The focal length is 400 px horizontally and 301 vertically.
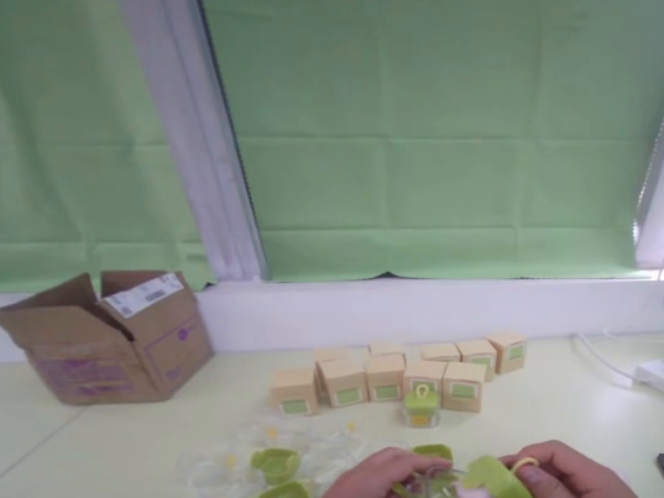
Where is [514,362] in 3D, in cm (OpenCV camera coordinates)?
(26.8, 21.7, 53.4)

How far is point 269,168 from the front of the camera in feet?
2.540

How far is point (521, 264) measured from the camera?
765 mm

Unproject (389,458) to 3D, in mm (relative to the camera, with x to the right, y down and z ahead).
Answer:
(39, 210, 269)

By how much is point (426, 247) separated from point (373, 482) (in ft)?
2.029

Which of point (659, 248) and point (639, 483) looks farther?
point (659, 248)

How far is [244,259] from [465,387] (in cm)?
48.9

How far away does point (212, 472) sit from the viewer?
15.64 inches

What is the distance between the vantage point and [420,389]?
44.8 cm

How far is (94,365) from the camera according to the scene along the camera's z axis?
583 millimetres

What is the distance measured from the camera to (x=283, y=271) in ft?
2.685

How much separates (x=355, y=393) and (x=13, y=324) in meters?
0.425

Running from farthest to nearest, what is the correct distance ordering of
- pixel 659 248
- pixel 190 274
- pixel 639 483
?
pixel 190 274 > pixel 659 248 > pixel 639 483

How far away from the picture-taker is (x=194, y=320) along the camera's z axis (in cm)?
69.9

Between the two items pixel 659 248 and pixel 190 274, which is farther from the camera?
pixel 190 274

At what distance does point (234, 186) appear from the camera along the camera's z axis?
744 millimetres

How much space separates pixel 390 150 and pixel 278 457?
641mm

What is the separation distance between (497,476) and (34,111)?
0.938 metres

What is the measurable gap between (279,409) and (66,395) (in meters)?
0.324

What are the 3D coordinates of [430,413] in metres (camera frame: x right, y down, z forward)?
(0.112, 0.258, 0.433)

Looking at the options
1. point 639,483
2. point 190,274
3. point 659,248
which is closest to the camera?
point 639,483

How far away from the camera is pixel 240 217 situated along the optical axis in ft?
2.480

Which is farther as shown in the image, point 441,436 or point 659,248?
point 659,248
